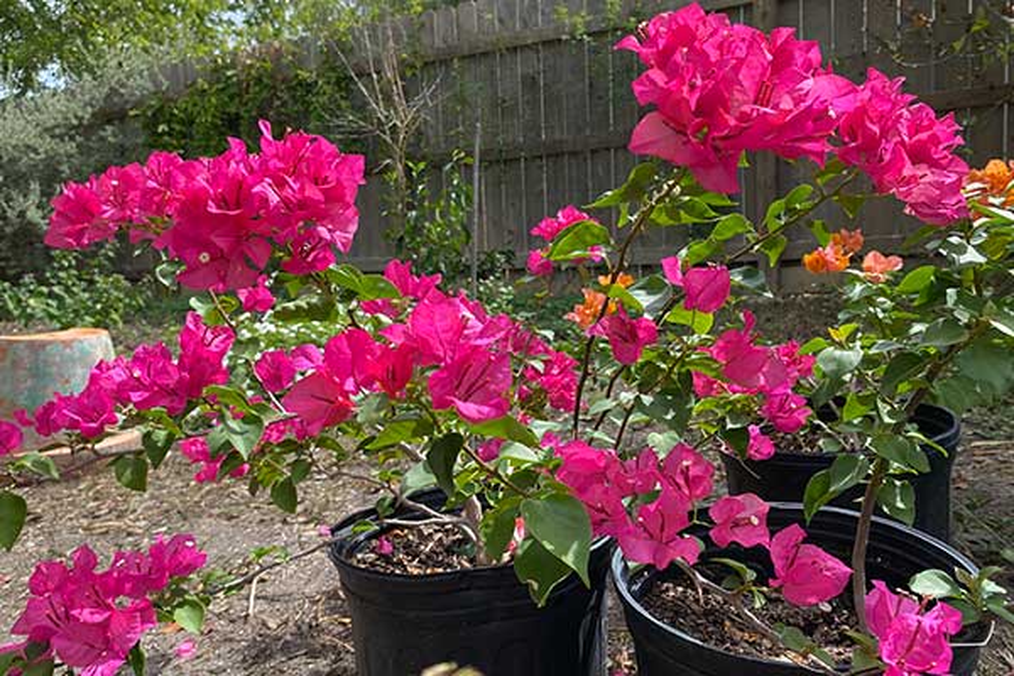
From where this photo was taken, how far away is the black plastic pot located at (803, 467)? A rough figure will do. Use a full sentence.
In this image, the depth of the black plastic pot located at (803, 467) is roughly 1.26 metres.

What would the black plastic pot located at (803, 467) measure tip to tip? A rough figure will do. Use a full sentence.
Physically, the black plastic pot located at (803, 467) is about 0.25 metres in length.

